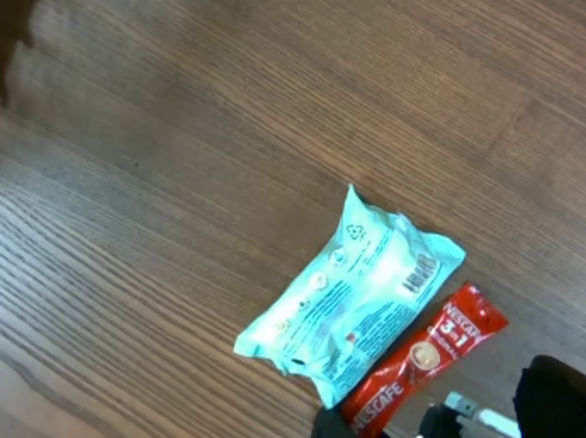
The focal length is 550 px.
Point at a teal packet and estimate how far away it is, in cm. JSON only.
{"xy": [366, 286], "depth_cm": 32.2}
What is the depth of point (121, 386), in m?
0.384
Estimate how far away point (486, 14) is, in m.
0.314
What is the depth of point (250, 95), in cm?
33.3
